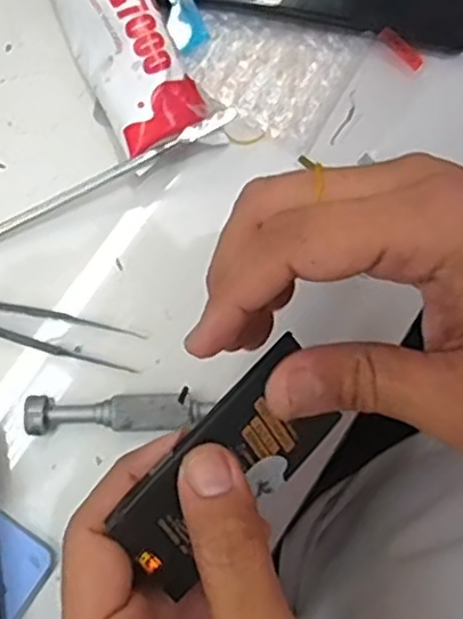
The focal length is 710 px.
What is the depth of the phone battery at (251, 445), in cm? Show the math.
Edges: (300, 346), (109, 539)
Actual size ≈ 9.2 cm
Size in the image = √((300 - 109)² + (539 - 346)²) = 272 px
Distance from the camera = focal length · actual size / size in the image = 710 · 9.2 / 272 = 24.0 cm
